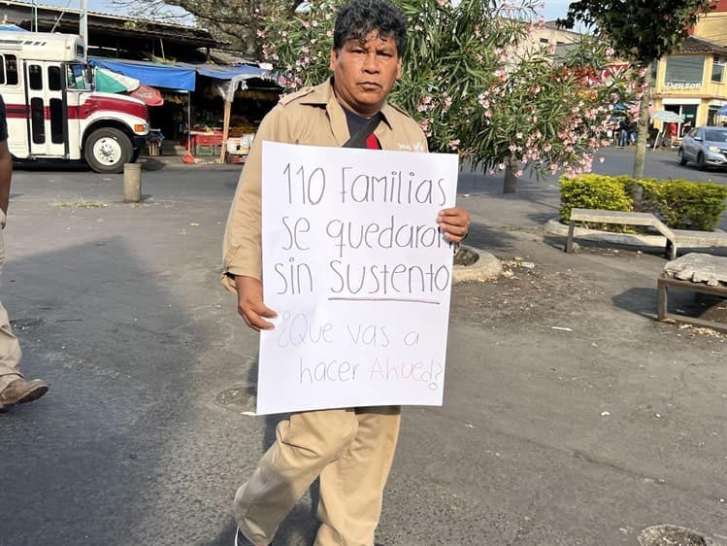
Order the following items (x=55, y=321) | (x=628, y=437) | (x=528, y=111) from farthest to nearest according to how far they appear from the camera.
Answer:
1. (x=528, y=111)
2. (x=55, y=321)
3. (x=628, y=437)

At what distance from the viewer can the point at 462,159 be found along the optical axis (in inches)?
307

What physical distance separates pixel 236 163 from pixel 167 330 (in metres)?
17.5

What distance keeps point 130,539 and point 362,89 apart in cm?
192

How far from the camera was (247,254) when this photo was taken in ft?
7.76

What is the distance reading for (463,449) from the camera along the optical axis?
3.72 m

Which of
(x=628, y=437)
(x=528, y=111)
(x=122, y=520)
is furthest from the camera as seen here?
(x=528, y=111)

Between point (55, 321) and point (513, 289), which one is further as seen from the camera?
point (513, 289)

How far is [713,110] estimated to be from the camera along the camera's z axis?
2061 inches

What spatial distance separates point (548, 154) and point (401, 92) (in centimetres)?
168

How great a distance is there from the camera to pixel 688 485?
3466 mm

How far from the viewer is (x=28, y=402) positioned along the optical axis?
404cm

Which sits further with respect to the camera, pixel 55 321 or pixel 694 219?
pixel 694 219

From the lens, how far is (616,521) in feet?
10.2

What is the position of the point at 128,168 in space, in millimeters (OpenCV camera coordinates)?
(-3960, -1759, 12159)

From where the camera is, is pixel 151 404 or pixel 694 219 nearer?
pixel 151 404

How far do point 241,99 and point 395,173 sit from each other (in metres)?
23.2

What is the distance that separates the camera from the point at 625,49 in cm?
1050

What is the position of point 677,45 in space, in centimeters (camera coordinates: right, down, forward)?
(456, -331, 1049)

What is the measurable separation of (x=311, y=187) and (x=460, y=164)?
5.87 meters

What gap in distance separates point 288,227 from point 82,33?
1905 centimetres

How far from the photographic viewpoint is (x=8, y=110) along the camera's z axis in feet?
53.0

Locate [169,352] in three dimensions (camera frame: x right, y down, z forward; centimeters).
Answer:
(-136, 56, 507)
